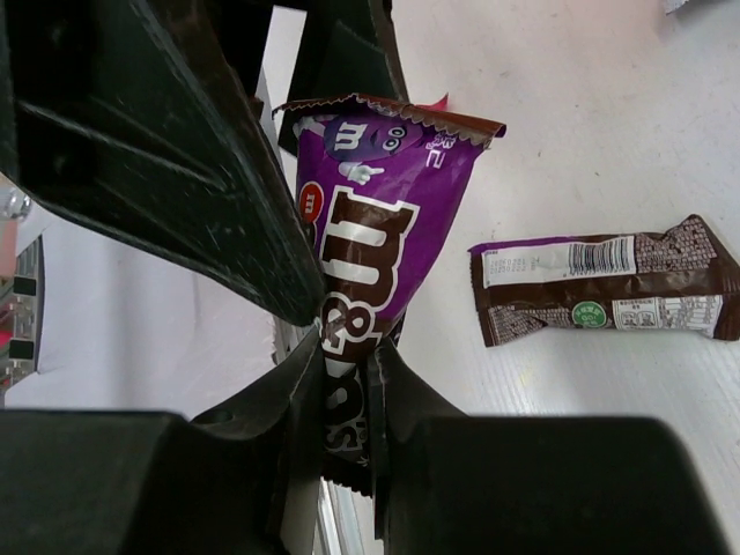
viewer distance to the purple candy pack at column 372, row 254 (cm) = 12
shallower of the spot at column 146, row 340 and the spot at column 526, row 279 = spot at column 526, row 279
range to the spot at column 431, row 375 (cm) = 30
more distant: the spot at column 601, row 367 or the spot at column 276, row 29 = spot at column 276, row 29
the spot at column 199, row 398 distance to camera (cm) = 43
